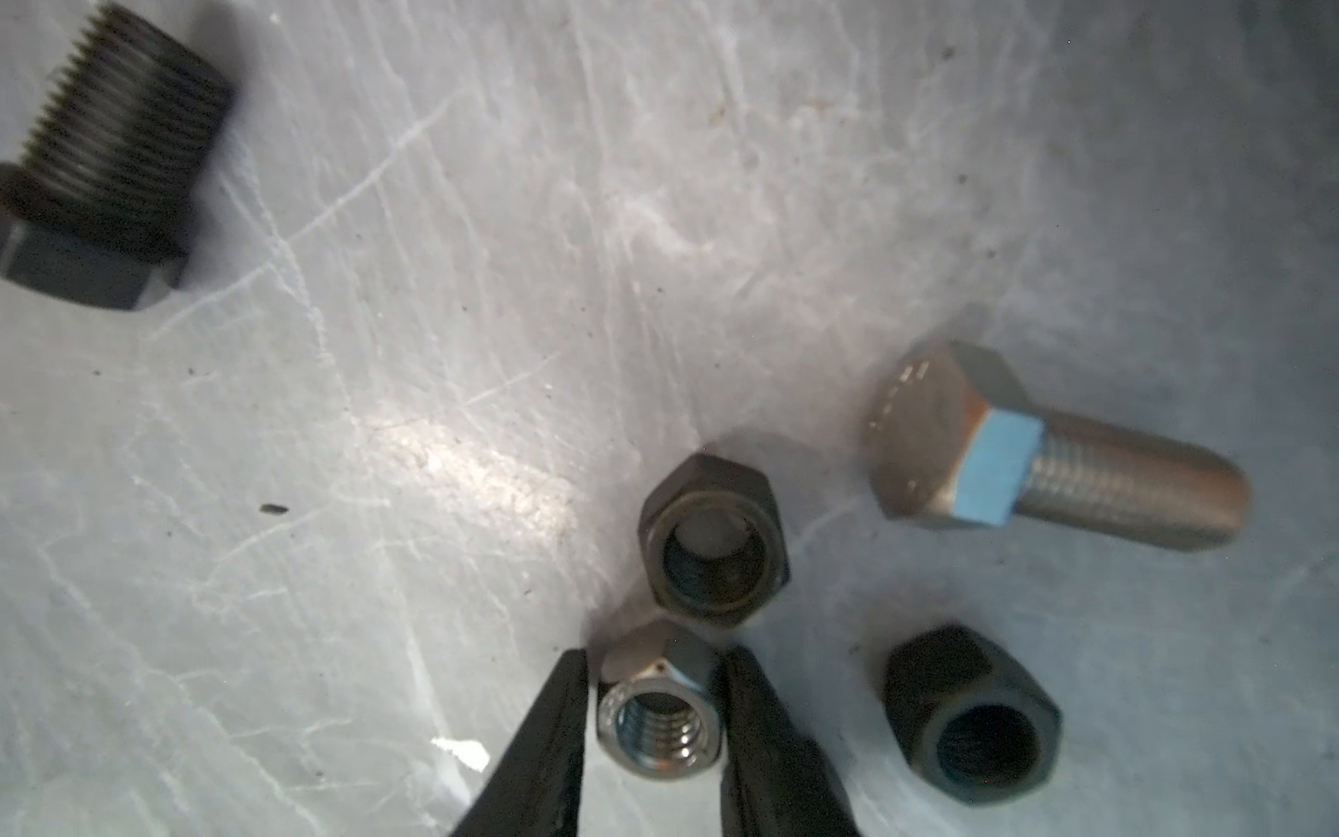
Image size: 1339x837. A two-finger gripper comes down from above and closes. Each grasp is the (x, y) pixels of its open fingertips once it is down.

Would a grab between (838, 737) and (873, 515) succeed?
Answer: No

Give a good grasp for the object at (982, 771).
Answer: [[840, 749], [1082, 633]]

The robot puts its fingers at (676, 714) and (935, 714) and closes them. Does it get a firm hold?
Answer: No

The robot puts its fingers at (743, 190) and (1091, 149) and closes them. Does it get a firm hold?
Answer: No

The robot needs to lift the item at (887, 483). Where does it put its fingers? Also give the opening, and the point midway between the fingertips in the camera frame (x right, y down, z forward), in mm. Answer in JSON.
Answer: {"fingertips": [[917, 190], [922, 608]], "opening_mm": 66, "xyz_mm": [43, 2, 76]}

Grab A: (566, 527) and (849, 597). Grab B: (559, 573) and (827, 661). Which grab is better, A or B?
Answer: A

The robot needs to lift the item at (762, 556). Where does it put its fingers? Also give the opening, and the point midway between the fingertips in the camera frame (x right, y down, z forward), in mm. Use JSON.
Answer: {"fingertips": [[583, 409], [816, 658]], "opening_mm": 63, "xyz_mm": [9, 23, 87]}

